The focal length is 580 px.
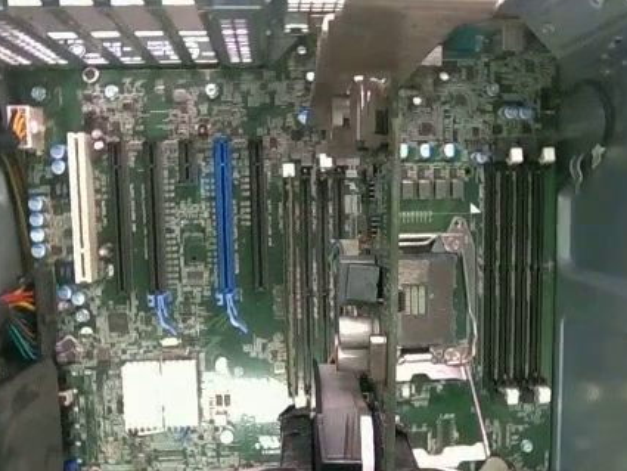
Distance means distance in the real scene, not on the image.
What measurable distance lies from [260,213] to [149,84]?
0.326 feet

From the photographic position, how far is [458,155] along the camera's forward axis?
0.357m

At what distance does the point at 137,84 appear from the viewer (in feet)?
1.127

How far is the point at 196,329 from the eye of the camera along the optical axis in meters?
0.351

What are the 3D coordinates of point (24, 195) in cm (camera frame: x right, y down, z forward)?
(-16.9, -2.3, 34.0)

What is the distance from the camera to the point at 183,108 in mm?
346

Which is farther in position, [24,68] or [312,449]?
[24,68]

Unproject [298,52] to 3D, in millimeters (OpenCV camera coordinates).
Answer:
(-9, -107, 343)

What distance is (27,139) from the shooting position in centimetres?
31.8

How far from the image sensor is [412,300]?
359 mm

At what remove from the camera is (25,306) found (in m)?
0.317

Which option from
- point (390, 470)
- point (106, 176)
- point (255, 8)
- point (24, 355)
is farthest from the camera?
point (106, 176)

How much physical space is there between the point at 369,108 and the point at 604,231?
0.240m

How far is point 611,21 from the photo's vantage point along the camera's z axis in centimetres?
25.3

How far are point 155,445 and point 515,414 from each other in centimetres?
22.8

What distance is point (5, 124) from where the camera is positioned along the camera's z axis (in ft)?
1.088

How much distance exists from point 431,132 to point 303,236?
10.1 cm

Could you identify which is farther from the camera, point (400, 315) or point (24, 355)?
point (400, 315)

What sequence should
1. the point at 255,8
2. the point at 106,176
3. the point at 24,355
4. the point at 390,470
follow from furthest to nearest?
1. the point at 106,176
2. the point at 24,355
3. the point at 255,8
4. the point at 390,470

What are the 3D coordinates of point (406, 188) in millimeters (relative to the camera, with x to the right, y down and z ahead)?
(56, -28, 351)

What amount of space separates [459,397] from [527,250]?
10.2cm

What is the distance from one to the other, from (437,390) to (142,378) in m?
0.182
